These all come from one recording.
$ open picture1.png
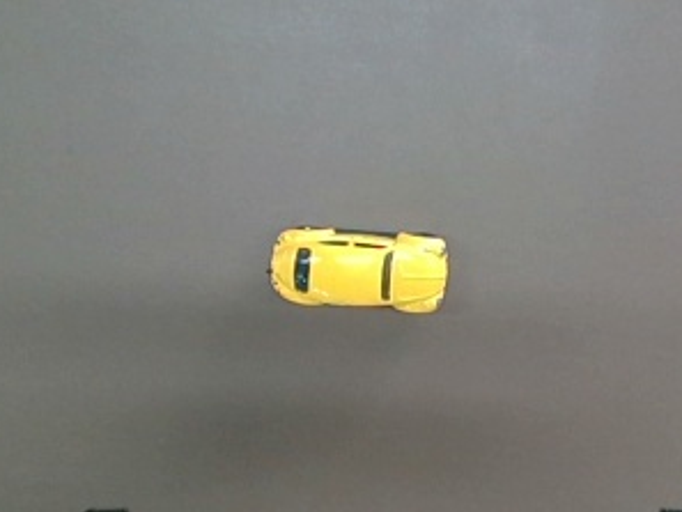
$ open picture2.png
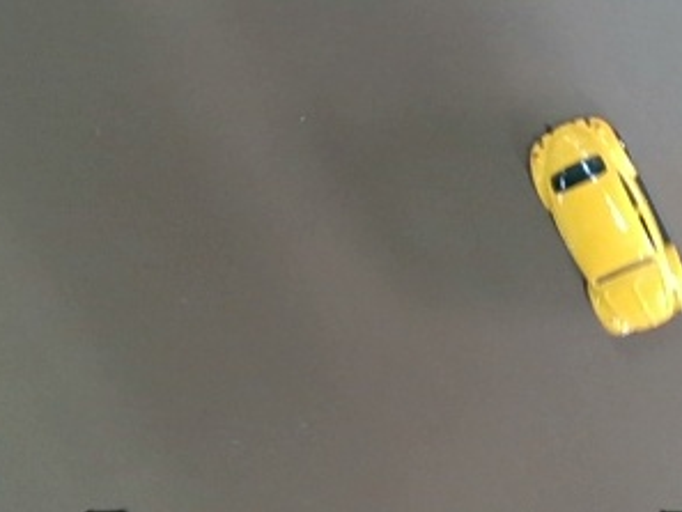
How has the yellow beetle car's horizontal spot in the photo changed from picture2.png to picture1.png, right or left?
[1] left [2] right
1
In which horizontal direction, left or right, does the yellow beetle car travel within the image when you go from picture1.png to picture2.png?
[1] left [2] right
2
